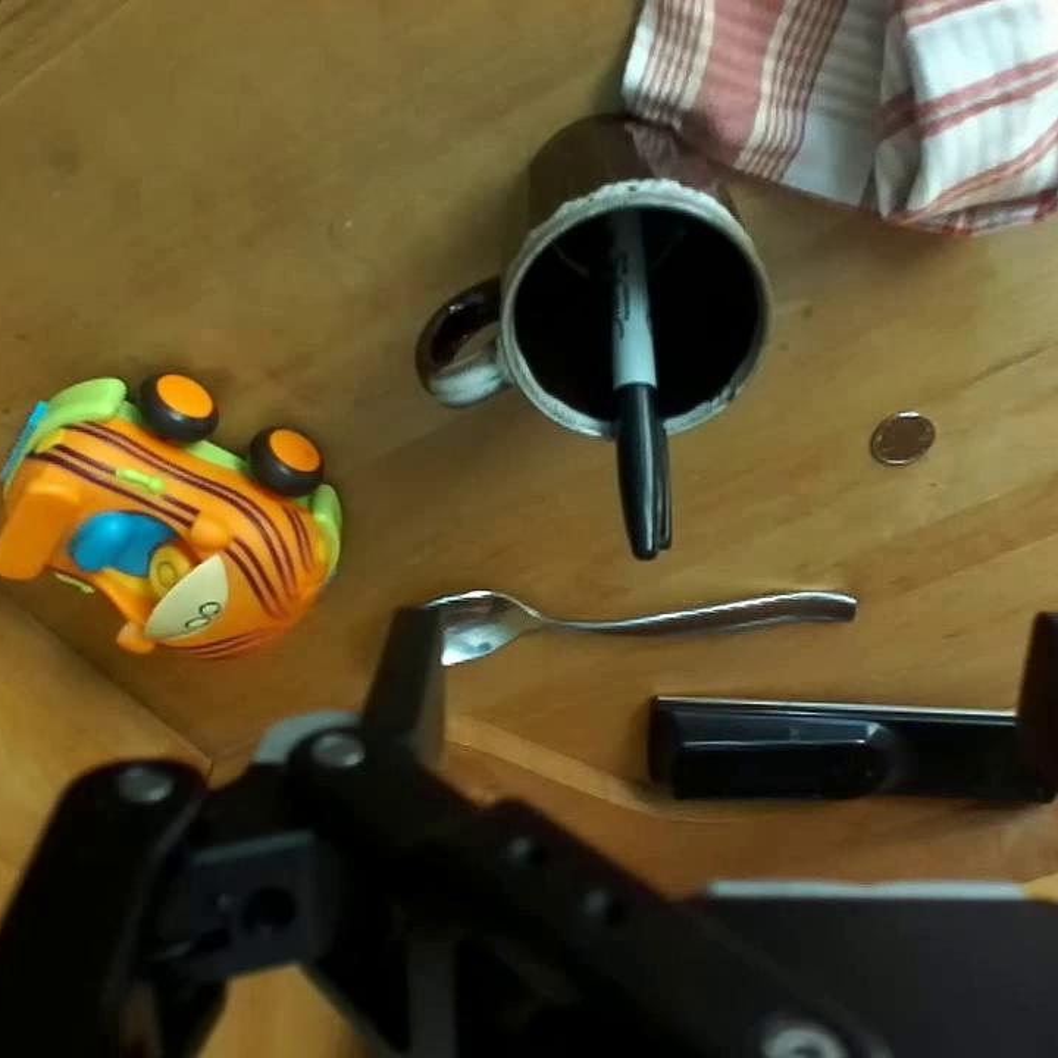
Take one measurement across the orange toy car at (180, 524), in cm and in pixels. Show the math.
Physical size: about 11.5 cm
Opposite edges: (18, 444), (318, 593)
Size in pixels = sqrt((318 - 18)^2 + (593 - 444)^2) = 335 px
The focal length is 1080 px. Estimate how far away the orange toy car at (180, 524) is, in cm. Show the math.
Depth = focal length * physical size / size in pixels = 1080 * 11.5 / 335 = 37.1 cm
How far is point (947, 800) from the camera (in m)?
0.541
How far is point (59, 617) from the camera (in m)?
0.473
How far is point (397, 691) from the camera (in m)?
0.131
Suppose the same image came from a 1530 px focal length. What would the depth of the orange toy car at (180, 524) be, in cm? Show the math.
Depth = focal length * physical size / size in pixels = 1530 * 11.5 / 335 = 52.5 cm
